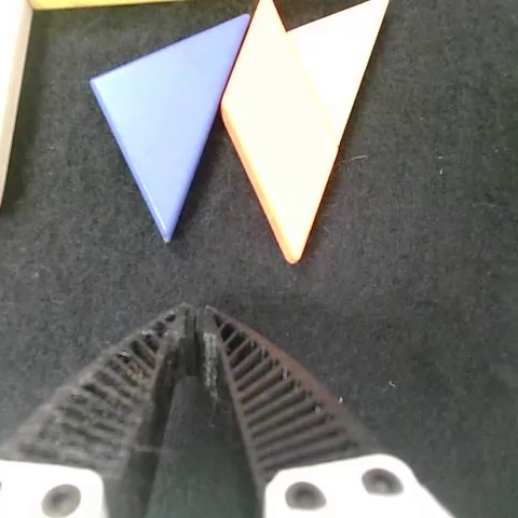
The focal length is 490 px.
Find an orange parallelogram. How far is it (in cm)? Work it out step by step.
Pixel: (281, 134)
Opposite edges: (225, 93), (343, 133)
Size in the image = sqrt((343 - 225)^2 + (133 - 93)^2) = 125 px
Physical size: about 3.4 cm
Distance = focal length * physical size / size in the image = 490 * 3.4 / 125 = 13.3 cm
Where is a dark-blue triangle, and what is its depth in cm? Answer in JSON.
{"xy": [168, 111], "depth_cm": 12.9}
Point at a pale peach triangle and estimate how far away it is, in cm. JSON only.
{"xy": [339, 55], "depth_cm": 13.8}
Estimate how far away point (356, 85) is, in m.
0.138
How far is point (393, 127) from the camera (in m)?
0.146
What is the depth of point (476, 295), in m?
0.141
